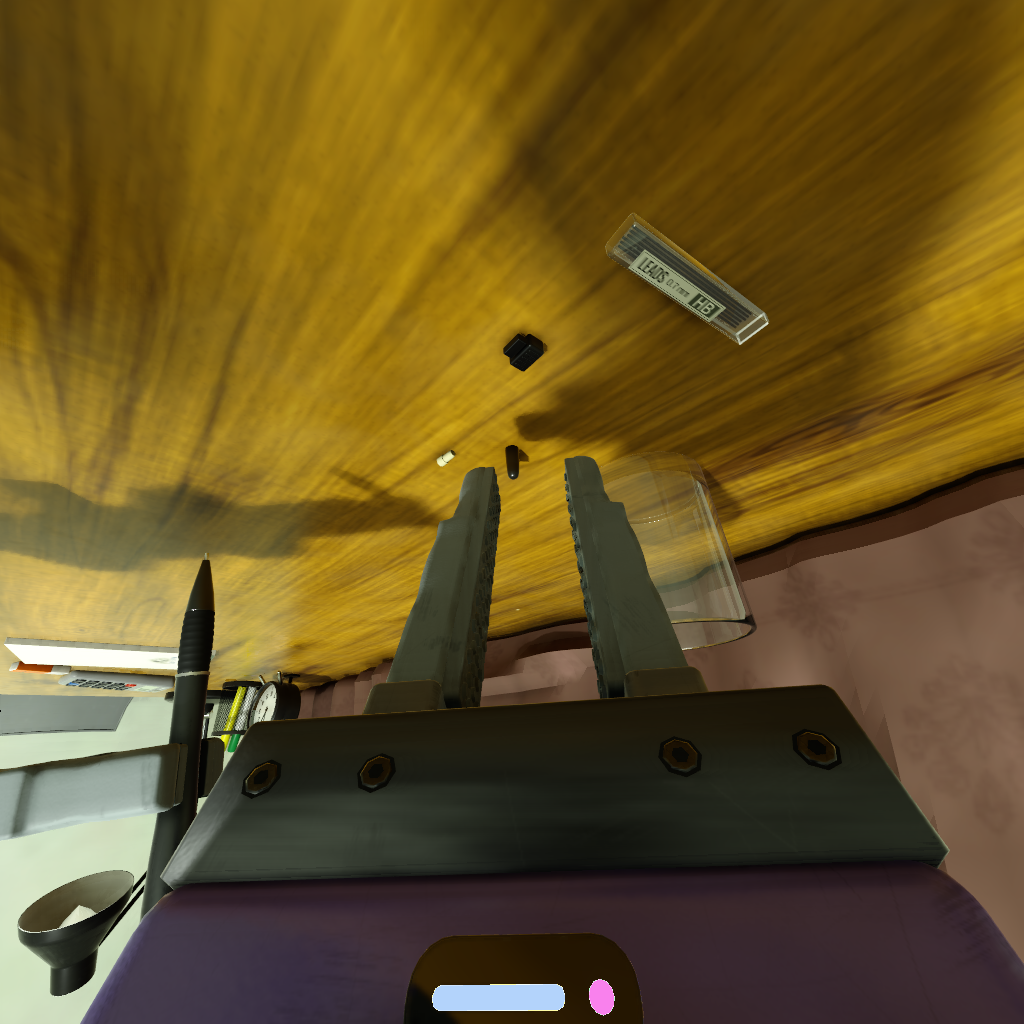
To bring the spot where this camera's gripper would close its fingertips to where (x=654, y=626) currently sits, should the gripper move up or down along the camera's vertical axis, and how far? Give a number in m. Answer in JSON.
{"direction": "down", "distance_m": 0.033}

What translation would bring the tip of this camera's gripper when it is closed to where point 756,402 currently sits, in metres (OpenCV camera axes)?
(0.106, -0.040, 0.040)

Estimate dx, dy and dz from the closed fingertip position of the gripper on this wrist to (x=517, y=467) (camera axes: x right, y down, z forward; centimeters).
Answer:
(-0.5, -1.1, 5.6)

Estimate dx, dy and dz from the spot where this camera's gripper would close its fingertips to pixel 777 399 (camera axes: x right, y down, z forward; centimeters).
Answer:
(11.5, -4.1, 3.9)

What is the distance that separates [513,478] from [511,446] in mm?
17

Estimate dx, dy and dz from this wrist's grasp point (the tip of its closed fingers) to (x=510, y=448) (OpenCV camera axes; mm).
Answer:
(-8, -21, 60)

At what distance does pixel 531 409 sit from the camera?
0.672ft

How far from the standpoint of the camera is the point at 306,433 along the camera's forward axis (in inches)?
8.38

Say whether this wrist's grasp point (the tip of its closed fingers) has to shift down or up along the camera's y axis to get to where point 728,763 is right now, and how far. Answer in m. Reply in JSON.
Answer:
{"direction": "down", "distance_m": 0.040}

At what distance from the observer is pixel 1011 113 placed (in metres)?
0.113

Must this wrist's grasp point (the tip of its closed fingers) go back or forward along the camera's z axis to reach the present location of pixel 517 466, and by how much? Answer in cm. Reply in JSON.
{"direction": "forward", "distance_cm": 5.7}

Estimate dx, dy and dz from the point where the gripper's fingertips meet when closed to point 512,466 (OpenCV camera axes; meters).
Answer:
(-0.007, -0.012, 0.056)

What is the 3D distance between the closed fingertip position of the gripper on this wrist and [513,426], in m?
0.057

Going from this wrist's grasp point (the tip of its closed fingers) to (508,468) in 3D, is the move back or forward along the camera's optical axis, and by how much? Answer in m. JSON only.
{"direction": "forward", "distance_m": 0.056}

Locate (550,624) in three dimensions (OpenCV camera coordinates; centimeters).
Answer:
(5.1, 14.8, 59.1)

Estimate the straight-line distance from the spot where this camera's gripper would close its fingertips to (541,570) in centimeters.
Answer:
24.2

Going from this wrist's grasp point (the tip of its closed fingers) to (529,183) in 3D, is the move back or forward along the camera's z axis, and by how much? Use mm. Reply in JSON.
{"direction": "back", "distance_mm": 46}

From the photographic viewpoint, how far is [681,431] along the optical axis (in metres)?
0.225
